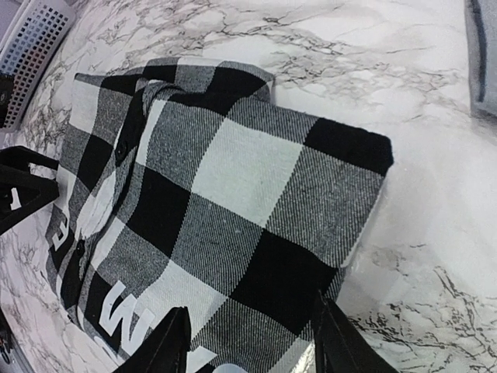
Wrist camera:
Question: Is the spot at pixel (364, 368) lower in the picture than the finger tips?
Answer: yep

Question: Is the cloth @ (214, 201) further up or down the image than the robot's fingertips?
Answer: up

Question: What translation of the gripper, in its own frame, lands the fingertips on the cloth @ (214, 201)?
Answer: left: 1.3 centimeters, up: 2.8 centimeters, forward: 4.4 centimeters

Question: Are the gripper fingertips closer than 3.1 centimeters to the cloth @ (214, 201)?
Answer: nope

